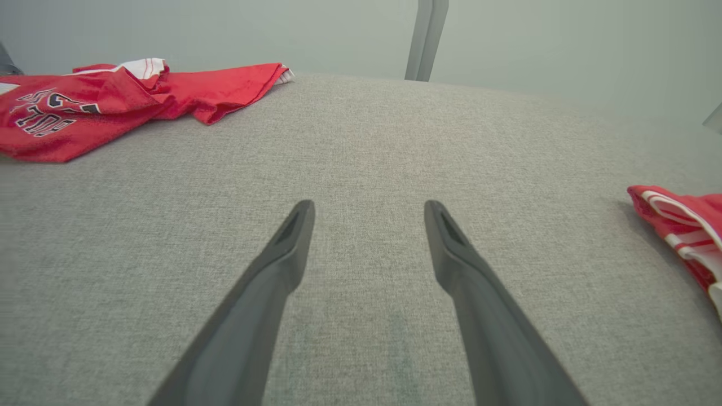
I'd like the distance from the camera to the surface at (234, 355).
Close to 0.058 m.
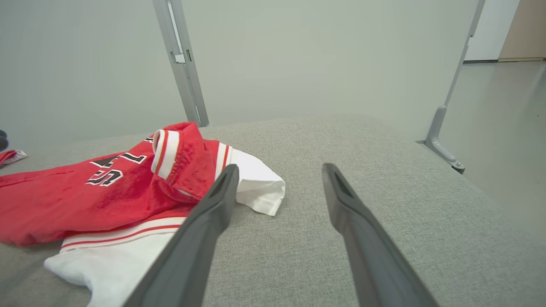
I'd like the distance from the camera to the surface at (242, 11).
Close to 0.626 m.
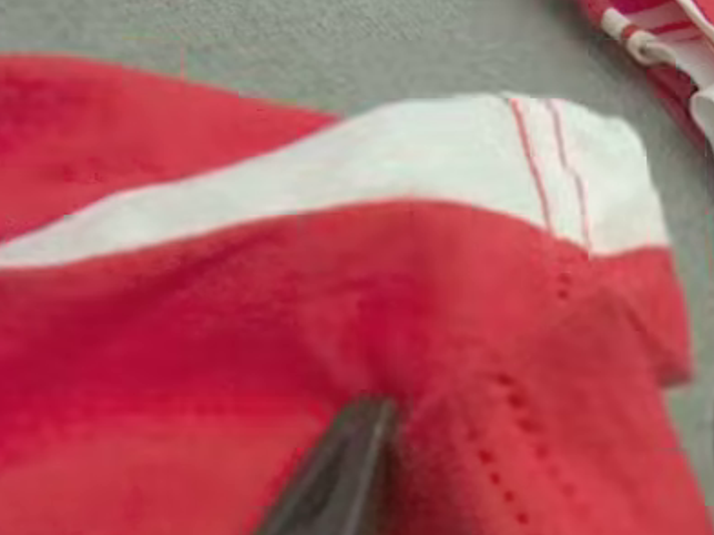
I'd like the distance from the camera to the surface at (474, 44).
Close to 0.273 m.
